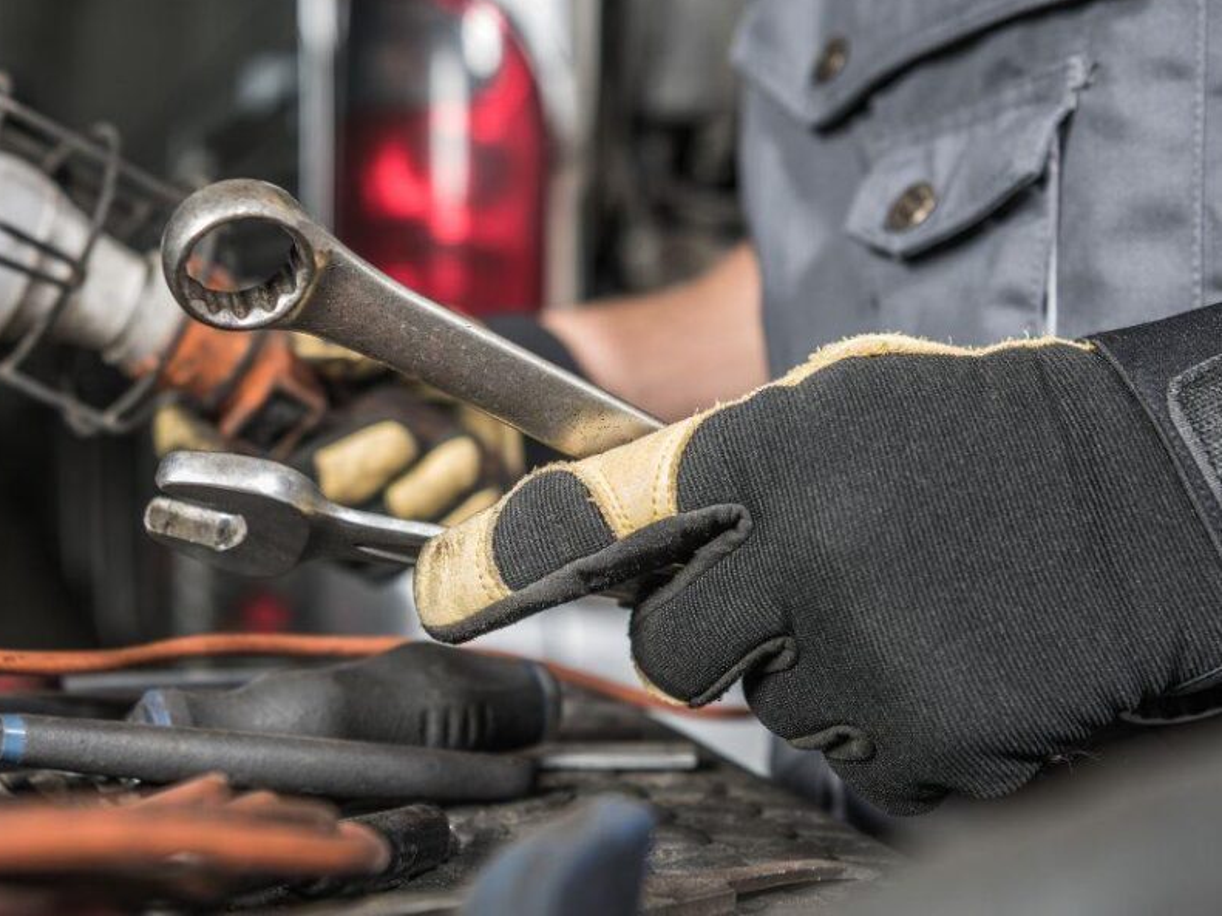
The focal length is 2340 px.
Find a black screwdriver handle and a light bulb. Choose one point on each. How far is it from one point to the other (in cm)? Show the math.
Black screwdriver handle: pixel (383, 702), depth ≈ 59.4 cm
Light bulb: pixel (3, 289), depth ≈ 70.4 cm
Difference in the image plane ≈ 16.5 cm
Depth difference = 70.4 - 59.4 = 11.0 cm
Straight-line distance = sqrt(difference in the image plane^2 + depth difference^2) = sqrt(16.5^2 + 11.0^2) = 19.8 cm
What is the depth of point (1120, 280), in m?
0.654
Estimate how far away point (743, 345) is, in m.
0.938
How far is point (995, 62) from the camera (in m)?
0.702
